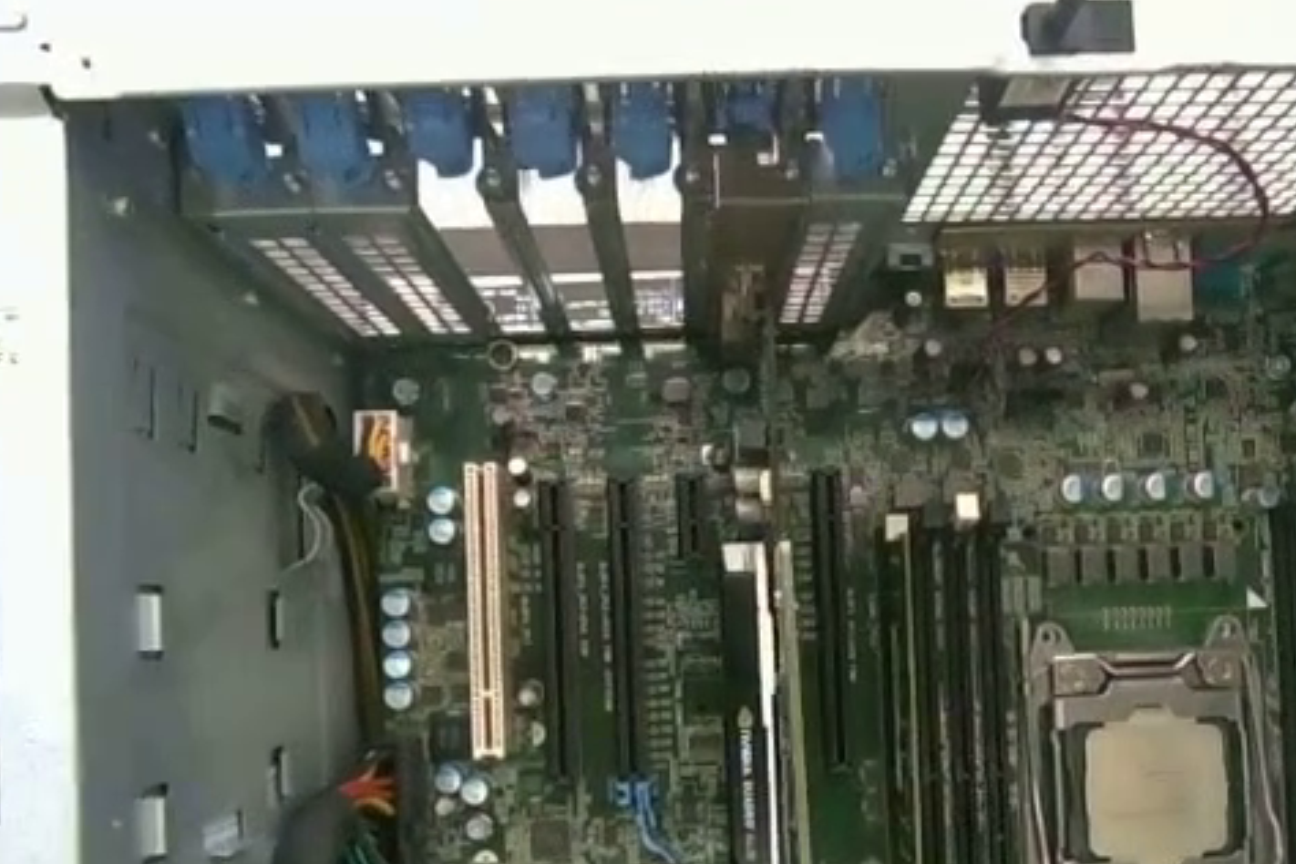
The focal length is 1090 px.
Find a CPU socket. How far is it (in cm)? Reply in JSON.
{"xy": [1149, 797], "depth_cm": 32.5}
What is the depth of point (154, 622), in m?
0.204
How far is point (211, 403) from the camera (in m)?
0.235
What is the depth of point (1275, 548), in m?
0.335
